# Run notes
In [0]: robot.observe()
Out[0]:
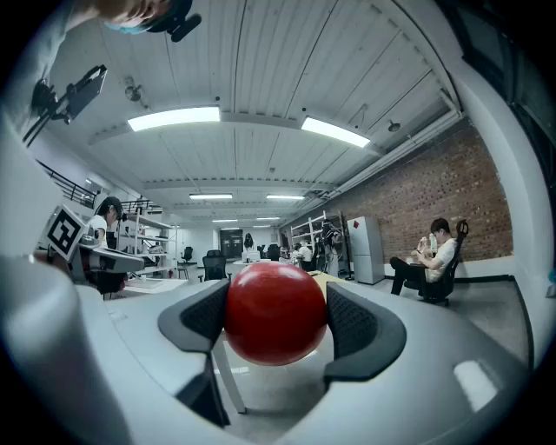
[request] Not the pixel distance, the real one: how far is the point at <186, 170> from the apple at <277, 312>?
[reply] 3.39 m
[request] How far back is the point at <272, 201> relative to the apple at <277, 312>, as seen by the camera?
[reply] 5.02 m
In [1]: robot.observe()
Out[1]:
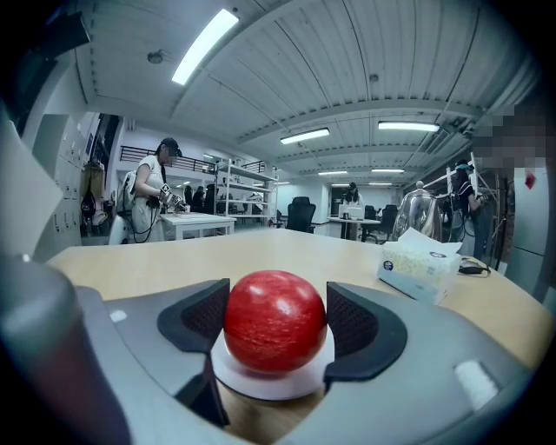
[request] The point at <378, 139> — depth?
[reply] 2.63 m
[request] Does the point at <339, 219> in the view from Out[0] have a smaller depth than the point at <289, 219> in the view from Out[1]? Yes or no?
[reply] no
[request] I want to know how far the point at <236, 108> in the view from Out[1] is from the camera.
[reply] 2.09 m
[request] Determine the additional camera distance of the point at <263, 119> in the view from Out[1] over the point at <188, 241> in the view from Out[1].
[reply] 2.08 m
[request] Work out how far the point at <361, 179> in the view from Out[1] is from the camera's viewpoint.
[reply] 4.56 m
